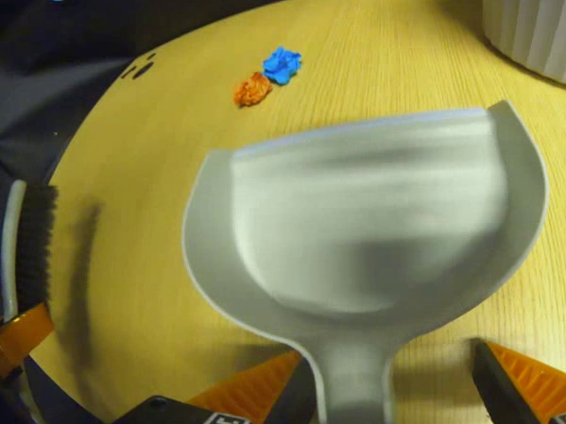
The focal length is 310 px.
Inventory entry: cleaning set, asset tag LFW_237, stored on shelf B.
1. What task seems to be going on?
It looks like crumpled bits are about to be swept up from the table.
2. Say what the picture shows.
A pale grey dustpan is held over a wood-look table, with a brush at the left and two small crumpled pieces further back.
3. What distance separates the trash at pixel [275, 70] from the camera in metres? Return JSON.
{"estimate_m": 0.256}
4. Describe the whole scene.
A gripper with orange parts holds a pale dustpan above a light wood-look table. A dark-bristled brush is at the left edge, and a blue and an orange crumpled piece lie toward the back. Part of a white ribbed container shows in the top right corner.
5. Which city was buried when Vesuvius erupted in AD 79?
Pompeii
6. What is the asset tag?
The asset tag is LFW_237.
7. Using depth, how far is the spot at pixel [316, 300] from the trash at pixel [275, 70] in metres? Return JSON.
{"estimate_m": 0.227}
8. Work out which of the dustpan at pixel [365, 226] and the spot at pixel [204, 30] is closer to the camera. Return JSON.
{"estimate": "dustpan at pixel [365, 226]"}
